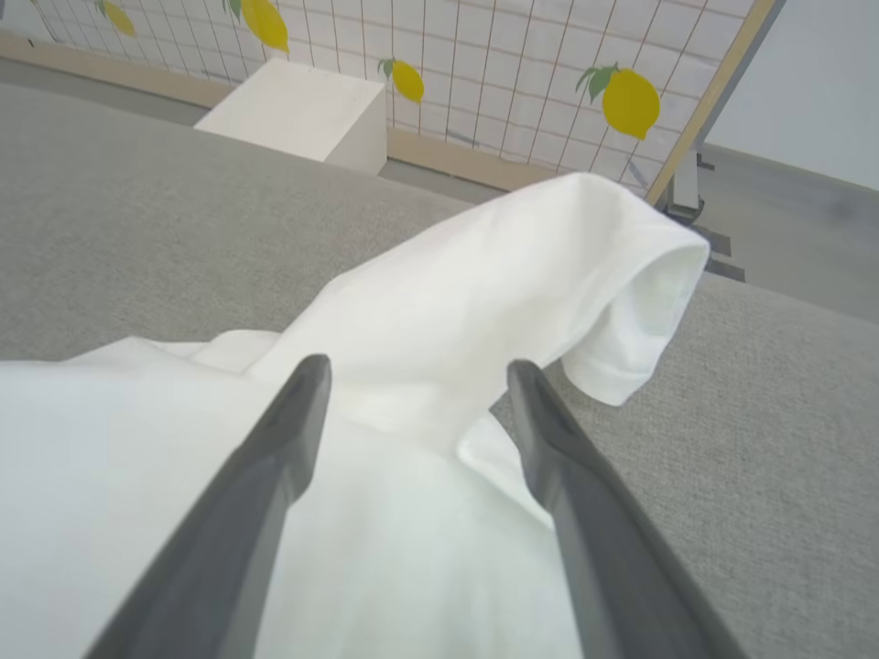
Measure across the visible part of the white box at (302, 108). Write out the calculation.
True size ≈ 25.4 cm
Endpoints: (232, 91), (387, 130)
Size in pixels = sqrt((387 - 232)^2 + (130 - 91)^2) = 160 px
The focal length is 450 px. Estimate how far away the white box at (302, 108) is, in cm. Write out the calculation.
Depth = focal length * true size / size in pixels = 450 * 25.4 / 160 = 71.4 cm
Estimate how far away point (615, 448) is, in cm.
18.8
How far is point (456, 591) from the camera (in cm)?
14.9
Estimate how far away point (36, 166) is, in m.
0.275
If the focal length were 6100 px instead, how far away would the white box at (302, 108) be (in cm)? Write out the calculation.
Depth = focal length * true size / size in pixels = 6100 * 25.4 / 160 = 968.4 cm
